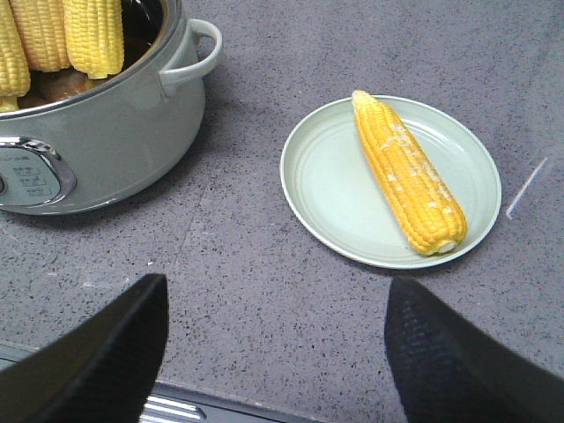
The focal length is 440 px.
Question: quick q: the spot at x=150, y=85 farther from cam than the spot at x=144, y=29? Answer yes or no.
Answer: no

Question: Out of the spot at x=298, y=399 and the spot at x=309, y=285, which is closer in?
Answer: the spot at x=298, y=399

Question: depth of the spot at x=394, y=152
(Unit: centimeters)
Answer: 37.7cm

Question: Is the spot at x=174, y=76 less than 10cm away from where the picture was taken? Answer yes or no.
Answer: no

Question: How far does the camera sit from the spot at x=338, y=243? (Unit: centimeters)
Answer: 36.6cm

